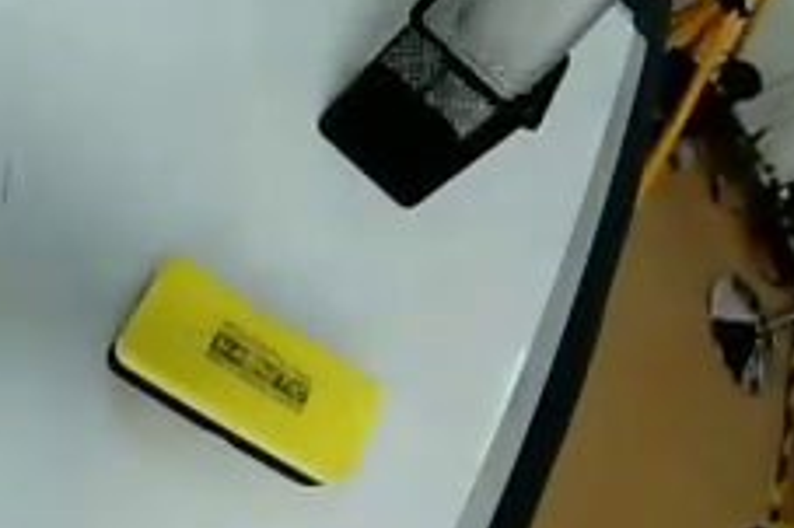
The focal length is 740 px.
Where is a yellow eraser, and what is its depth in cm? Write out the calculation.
Location: (204, 351)
Opposite edges: (138, 308), (362, 450)
Size in the image = √((362 - 138)² + (450 - 308)²) = 265 px
True size ≈ 10.5 cm
Depth = focal length · true size / size in the image = 740 · 10.5 / 265 = 29.3 cm
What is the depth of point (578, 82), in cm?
54.6
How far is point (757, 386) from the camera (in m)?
1.873
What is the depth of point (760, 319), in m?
1.958
